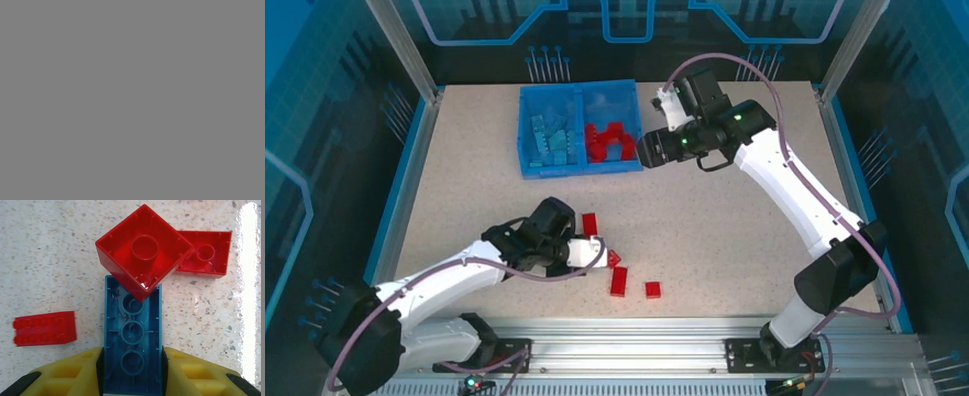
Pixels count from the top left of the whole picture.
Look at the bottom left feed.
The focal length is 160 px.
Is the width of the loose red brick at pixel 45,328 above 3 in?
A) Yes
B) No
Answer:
B) No
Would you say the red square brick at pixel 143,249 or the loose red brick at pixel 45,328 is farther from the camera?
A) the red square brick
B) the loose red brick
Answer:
B) the loose red brick
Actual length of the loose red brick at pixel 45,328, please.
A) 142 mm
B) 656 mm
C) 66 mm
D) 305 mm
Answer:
C) 66 mm
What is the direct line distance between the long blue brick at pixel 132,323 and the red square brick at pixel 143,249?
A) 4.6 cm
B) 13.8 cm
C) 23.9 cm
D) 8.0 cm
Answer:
A) 4.6 cm
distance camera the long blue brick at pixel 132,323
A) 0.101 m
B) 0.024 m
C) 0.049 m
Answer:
A) 0.101 m
